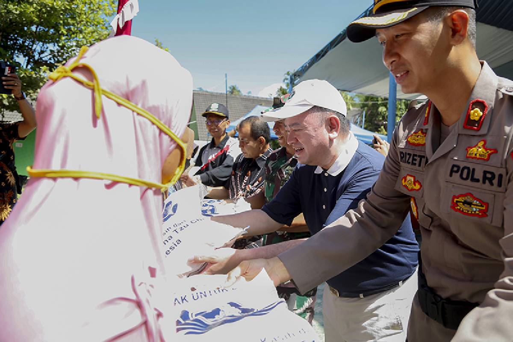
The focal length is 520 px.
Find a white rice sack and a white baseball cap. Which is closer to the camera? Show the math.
White rice sack: pixel (190, 231), depth: about 124.3 cm
White baseball cap: pixel (308, 100), depth: about 165.2 cm
Comparison: 124.3 < 165.2
Closer to the camera: white rice sack
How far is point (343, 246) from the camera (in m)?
1.347
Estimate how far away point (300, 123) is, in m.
1.650
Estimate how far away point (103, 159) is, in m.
0.854
